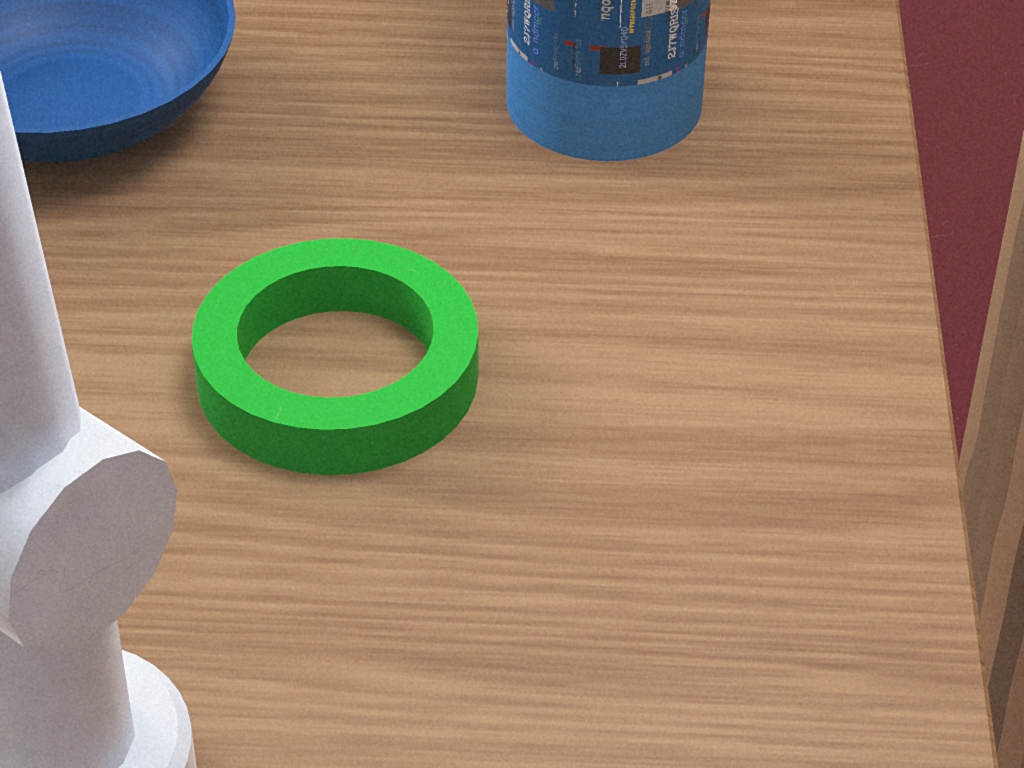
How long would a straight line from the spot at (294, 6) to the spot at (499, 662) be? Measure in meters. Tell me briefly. Roughly 0.412 m.
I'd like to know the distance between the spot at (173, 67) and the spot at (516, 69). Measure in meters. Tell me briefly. Around 0.157 m.
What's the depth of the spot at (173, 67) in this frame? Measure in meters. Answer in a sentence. It's about 1.070 m away.
